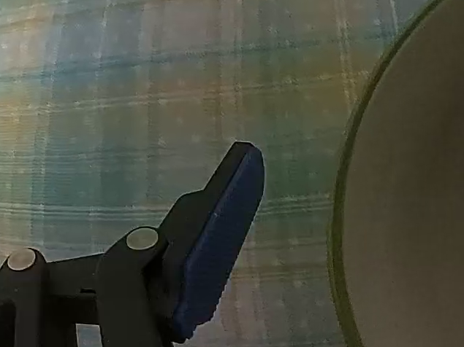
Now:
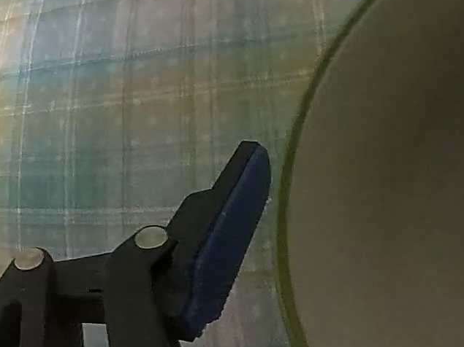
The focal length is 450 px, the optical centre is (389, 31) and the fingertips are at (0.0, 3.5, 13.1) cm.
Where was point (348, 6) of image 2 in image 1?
[369, 14]
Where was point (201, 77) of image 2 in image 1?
[227, 80]
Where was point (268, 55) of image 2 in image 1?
[292, 60]
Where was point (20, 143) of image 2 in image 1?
[44, 141]
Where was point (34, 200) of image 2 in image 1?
[58, 197]
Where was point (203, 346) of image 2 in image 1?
[225, 339]
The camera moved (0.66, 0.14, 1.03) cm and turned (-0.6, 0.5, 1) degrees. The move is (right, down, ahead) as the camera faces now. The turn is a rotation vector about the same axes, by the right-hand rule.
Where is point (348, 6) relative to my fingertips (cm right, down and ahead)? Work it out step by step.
Match in image 1: (369, 14)
Lens distortion: small
Corrected for the turn = (369, 14) rotated by (0.6, -0.5, -1) degrees = (365, 10)
Shift in x = 365 - 348 = 17 px
Pixels from centre = 365 - 389 = -24 px
Depth = (focal length * move right - pixels from centre * move ahead) / shift = (450 * 0.66 - (-24) * 1.03) / 17 = (297 - (-24.72)) / 17 = 321.72 / 17 = 18.9 cm
Right of the camera = (x - centre x) * depth / focal length = (348 - 389) * 18.9 / 450 = -1.7 cm
Down from the camera = (y - centre y) * depth / focal length = (6 - 31) * 18.9 / 450 = -1.0 cm
Offset = (right, down, depth) - fingertips = (-1.7, -1.0, 18.9) - (0.0, 3.5, 13.1) = (-1.7, -4.5, 5.8) cm
Between the fingers? no
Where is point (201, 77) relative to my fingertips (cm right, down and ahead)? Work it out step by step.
Match in image 1: (227, 80)
Lens distortion: too large to triangulate
Depth: about 17.4 cm
Right of the camera: about -7.8 cm
Down from the camera: about 1.9 cm
Offset = (right, down, depth) - fingertips = (-7.8, 1.9, 17.4) - (0.0, 3.5, 13.1) = (-7.8, -1.6, 4.3) cm
Between the fingers? no
